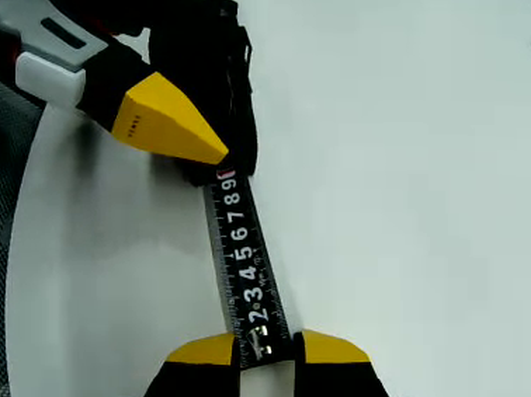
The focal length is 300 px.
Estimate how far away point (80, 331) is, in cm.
12.1
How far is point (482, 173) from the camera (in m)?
0.16
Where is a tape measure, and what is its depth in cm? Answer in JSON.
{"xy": [254, 313], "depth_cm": 11.0}
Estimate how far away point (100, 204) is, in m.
0.16
